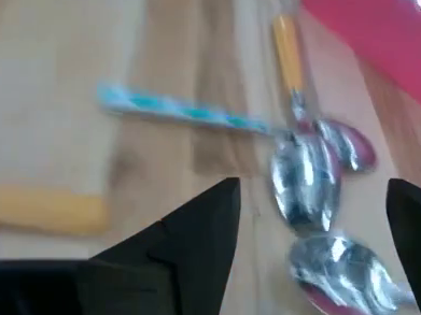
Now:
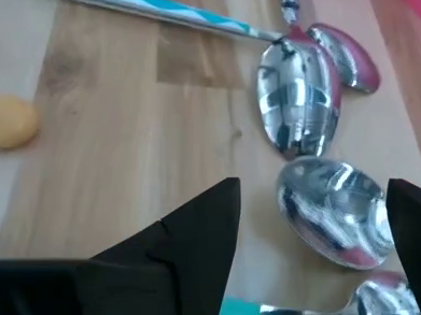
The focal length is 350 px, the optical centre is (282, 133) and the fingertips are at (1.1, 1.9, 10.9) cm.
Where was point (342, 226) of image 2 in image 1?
[342, 290]
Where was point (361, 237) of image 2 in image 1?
[360, 301]
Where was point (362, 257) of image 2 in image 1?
out of view
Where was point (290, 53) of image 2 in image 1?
[298, 145]
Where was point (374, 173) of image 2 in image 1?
[373, 242]
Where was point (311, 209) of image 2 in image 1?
[316, 277]
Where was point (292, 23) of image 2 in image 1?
[300, 118]
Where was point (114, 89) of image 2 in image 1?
[160, 183]
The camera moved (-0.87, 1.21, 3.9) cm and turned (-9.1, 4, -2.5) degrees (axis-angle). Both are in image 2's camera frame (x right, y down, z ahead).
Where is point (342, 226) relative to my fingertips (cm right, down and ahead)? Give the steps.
In image 1: (342, 290)
Lens distortion: small
Without the rotation = (342, 290) rotated by (9.1, -4, 2.5) degrees = (309, 228)
Parallax in x = 309 − 342 = -33 px
Pixels from centre = 309 − 282 = 27 px
Depth = (focal length × move right − pixels from centre × move ahead) ÷ parallax = (350 × (-0.87) − 27 × 3.9) ÷ (-33) = (-304.5 − 105.3) ÷ (-33) = -409.8 ÷ (-33) = 12.4 cm
Right of the camera = (x − centre x) × depth ÷ focal length = (342 − 282) × 12.4 ÷ 350 = 2.1 cm
Down from the camera = (y − centre y) × depth ÷ focal length = (226 − 133) × 12.4 ÷ 350 = 3.3 cm
Offset = (right, down, depth) − fingertips = (2.1, 3.3, 12.4) − (1.1, 1.9, 10.9) = (1.0, 1.4, 1.5) cm
Would the fingertips close on that exact spot? no
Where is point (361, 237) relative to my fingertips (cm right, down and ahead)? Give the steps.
In image 1: (360, 301)
Lens distortion: small
Without the rotation = (360, 301) rotated by (9.1, -4, 2.5) degrees = (325, 238)
Parallax in x = 325 − 361 = -36 px
Pixels from centre = 325 − 282 = 43 px
Depth = (focal length × move right − pixels from centre × move ahead) ÷ parallax = (350 × (-0.87) − 43 × 3.9) ÷ (-36) = (-304.5 − 167.7) ÷ (-36) = -472.2 ÷ (-36) = 13.1 cm
Right of the camera = (x − centre x) × depth ÷ focal length = (361 − 282) × 13.1 ÷ 350 = 3.0 cm
Down from the camera = (y − centre y) × depth ÷ focal length = (237 − 133) × 13.1 ÷ 350 = 3.9 cm
Offset = (right, down, depth) − fingertips = (3.0, 3.9, 13.1) − (1.1, 1.9, 10.9) = (1.9, 2.0, 2.2) cm
Would the fingertips close on that exact spot? no
